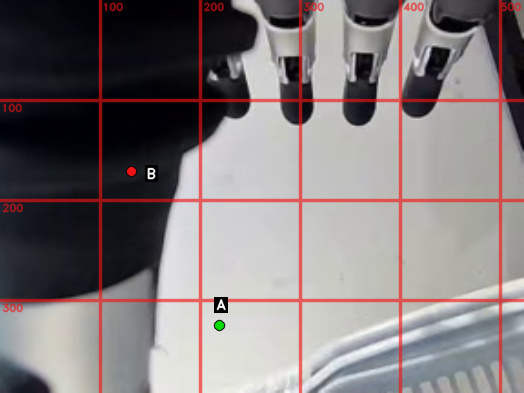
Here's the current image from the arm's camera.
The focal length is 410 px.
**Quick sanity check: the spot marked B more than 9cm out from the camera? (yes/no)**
No

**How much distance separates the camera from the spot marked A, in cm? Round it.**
62cm

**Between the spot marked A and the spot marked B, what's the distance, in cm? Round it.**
59cm

